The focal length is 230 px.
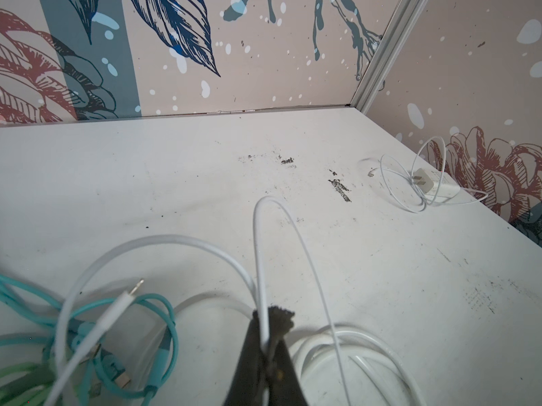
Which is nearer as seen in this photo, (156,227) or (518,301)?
(156,227)

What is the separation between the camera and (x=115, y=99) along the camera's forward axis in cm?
34.2

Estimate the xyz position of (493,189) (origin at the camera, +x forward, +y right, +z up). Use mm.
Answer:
(492, 460, 26)

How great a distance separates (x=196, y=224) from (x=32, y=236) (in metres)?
0.138

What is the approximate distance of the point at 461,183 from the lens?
1.752ft

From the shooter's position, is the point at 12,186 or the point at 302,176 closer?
the point at 12,186

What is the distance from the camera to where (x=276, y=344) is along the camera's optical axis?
7.9 centimetres

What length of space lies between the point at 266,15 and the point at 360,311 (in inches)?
17.64

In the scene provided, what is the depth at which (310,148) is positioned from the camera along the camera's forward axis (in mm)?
418

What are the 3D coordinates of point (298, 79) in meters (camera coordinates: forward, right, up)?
(0.516, 0.063, 0.264)

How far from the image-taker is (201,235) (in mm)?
238

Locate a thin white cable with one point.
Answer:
(257, 248)

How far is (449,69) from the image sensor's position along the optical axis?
497 mm

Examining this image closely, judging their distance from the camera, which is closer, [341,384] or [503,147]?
[341,384]

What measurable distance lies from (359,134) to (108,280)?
1.664ft

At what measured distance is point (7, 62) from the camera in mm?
258

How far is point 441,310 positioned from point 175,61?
0.481 metres

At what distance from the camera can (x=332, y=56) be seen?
1.719 feet
